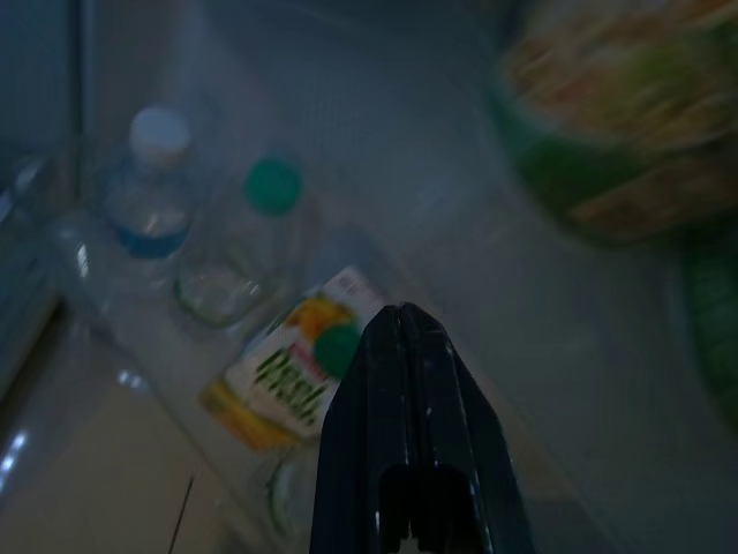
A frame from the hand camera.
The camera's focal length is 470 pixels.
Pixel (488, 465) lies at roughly 7 cm from the camera.
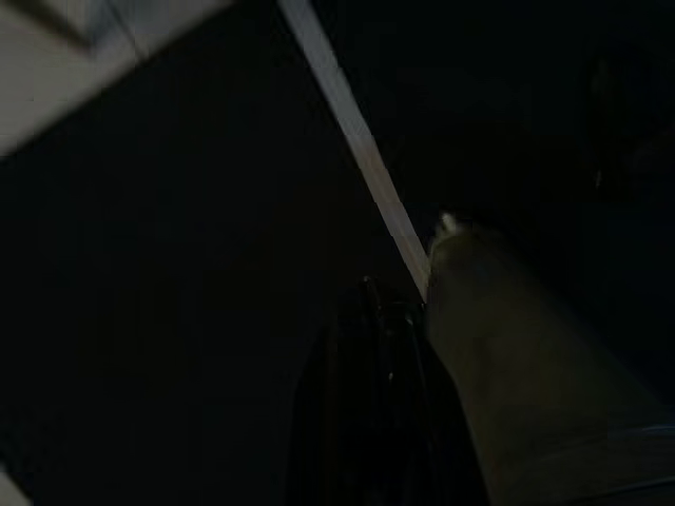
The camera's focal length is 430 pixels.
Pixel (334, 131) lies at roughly 59 cm from the camera.
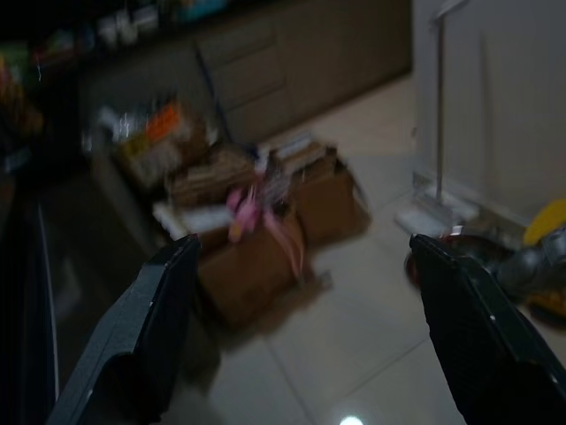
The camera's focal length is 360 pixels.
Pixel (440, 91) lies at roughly 94 cm from the camera.
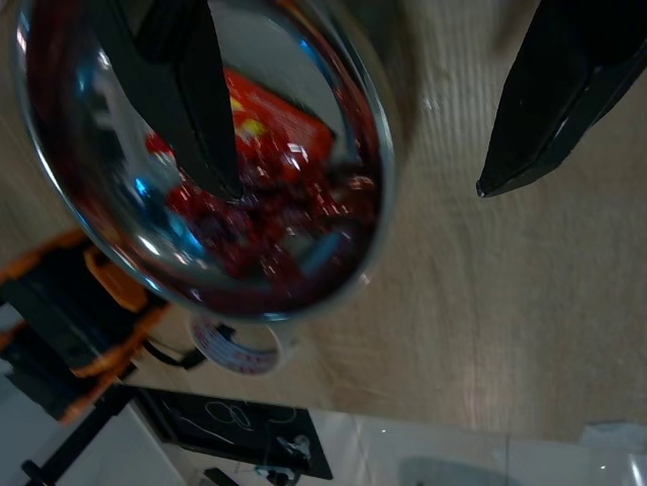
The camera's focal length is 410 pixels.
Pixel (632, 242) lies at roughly 21 cm from the camera.
